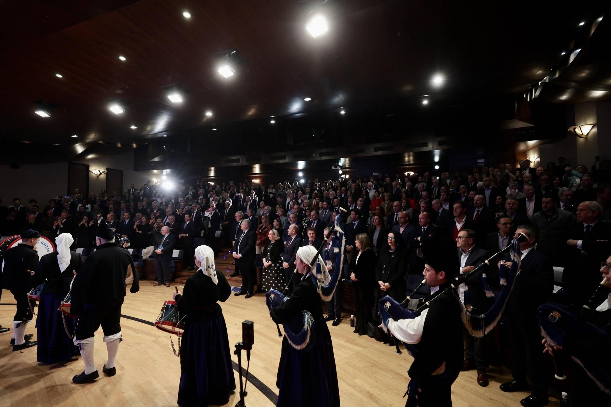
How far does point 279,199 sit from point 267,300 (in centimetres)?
758

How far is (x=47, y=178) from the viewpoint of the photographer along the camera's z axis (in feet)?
46.2

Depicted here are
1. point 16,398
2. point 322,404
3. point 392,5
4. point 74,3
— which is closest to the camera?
point 322,404

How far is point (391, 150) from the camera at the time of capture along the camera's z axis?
39.3 ft

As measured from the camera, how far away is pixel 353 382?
3.35 metres

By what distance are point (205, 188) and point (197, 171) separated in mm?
3317

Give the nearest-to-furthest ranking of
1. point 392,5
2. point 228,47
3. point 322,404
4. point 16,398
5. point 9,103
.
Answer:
point 322,404
point 16,398
point 392,5
point 228,47
point 9,103

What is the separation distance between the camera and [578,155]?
9235 millimetres

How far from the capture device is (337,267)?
302cm

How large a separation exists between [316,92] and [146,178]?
13.1 m

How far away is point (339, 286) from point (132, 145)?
14.4m

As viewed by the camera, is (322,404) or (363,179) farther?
(363,179)

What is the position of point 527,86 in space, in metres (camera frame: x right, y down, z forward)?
(6.28, -3.29, 8.63)

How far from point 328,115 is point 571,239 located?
908 centimetres

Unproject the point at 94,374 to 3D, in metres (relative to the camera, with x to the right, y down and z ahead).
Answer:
(-2.36, 1.91, 3.41)

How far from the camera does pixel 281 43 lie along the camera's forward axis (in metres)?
5.90

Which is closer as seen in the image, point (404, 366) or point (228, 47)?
point (404, 366)

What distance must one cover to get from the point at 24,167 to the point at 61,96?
806 cm

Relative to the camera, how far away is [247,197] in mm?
10531

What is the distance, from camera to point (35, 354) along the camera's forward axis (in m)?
4.10

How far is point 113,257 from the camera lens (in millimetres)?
3317

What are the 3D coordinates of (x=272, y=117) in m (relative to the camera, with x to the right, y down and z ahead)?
(-1.21, -3.15, 11.14)

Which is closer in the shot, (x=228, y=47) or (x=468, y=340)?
(x=468, y=340)
